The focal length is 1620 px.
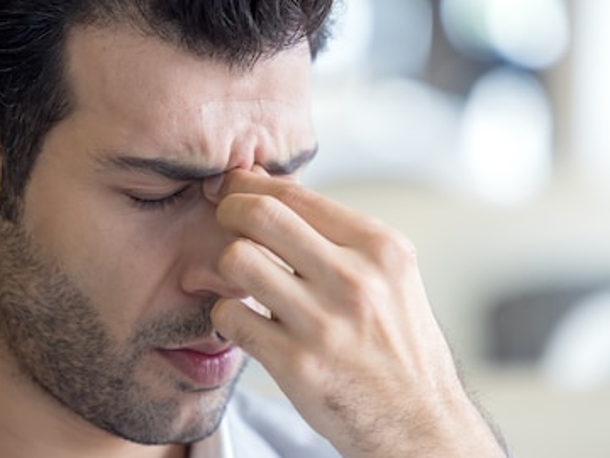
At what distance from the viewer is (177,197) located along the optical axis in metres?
1.27

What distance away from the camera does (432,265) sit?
3.58 meters

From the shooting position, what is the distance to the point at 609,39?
5041mm

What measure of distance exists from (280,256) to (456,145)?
3924 mm

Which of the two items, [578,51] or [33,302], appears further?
[578,51]

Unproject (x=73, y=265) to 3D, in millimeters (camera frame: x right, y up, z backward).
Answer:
(-182, -29, -1278)

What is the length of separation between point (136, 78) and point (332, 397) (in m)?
0.29

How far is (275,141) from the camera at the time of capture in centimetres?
127

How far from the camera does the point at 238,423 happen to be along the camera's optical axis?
1.47 meters

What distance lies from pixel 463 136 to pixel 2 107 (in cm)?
394

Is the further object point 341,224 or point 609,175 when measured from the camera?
point 609,175

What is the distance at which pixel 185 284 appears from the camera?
1270mm

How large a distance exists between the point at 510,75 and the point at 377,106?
51cm

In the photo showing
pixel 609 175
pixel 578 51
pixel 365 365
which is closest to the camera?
pixel 365 365

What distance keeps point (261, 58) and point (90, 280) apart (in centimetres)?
22

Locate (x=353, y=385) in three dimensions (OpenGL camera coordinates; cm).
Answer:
(3, -11, -117)

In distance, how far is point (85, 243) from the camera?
1270 mm

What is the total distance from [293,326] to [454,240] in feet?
8.02

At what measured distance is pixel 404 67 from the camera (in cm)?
511

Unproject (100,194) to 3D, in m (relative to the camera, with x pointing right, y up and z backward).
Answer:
(-0.16, 0.03, -1.26)

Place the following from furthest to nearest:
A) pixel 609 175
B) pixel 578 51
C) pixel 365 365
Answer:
pixel 578 51 > pixel 609 175 > pixel 365 365

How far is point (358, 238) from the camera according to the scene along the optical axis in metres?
1.20

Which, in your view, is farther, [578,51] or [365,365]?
[578,51]
